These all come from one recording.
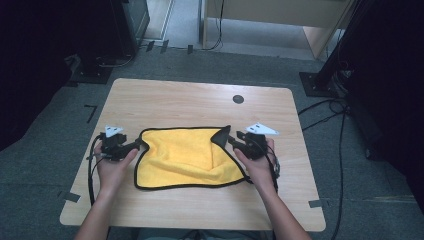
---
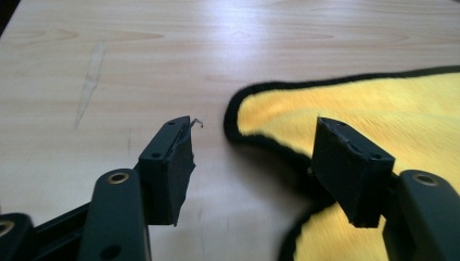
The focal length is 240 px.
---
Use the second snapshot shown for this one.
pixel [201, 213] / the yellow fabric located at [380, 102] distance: 7.1 in
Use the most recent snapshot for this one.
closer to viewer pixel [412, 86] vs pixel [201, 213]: Pixel [201, 213]
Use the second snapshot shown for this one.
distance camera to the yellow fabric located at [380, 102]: 8.2 in
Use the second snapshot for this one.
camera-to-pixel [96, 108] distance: 6.5 in
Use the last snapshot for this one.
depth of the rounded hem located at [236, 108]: 7.2 in
